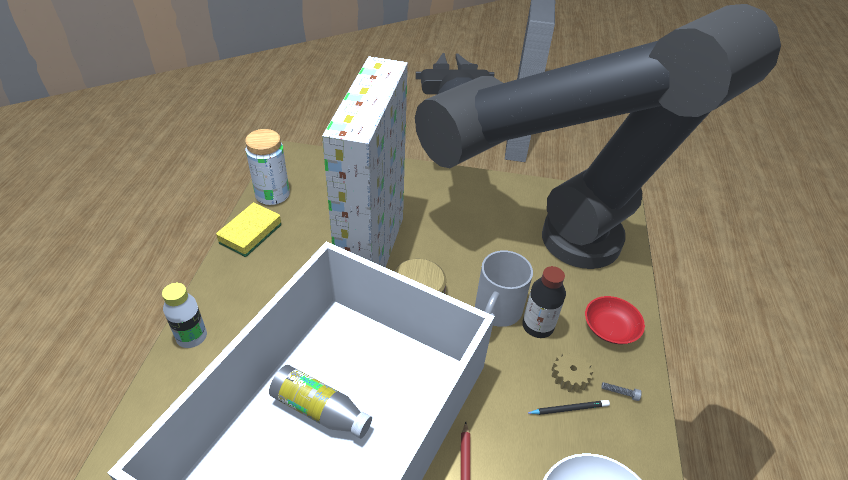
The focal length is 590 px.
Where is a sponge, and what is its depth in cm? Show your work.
Location: (249, 229)
Edge pixels: (228, 247), (271, 211)
Size in pixels = √((271 - 228)² + (247 - 211)²) = 56 px
True size ≈ 9.6 cm
Depth = focal length × true size / size in pixels = 590 × 9.6 / 56 = 101.1 cm
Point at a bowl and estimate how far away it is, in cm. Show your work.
Location: (614, 320)
Edge pixels: (587, 307), (641, 333)
Size in pixels = √((641 - 587)² + (333 - 307)²) = 60 px
True size ≈ 8.6 cm
Depth = focal length × true size / size in pixels = 590 × 8.6 / 60 = 84.6 cm
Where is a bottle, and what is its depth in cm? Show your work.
Location: (318, 401)
Edge pixels: (274, 377), (367, 428)
Size in pixels = √((367 - 274)² + (428 - 377)²) = 106 px
True size ≈ 13.7 cm
Depth = focal length × true size / size in pixels = 590 × 13.7 / 106 = 76.3 cm
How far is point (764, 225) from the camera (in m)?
2.496
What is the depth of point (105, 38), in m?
2.875
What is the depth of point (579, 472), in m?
0.722
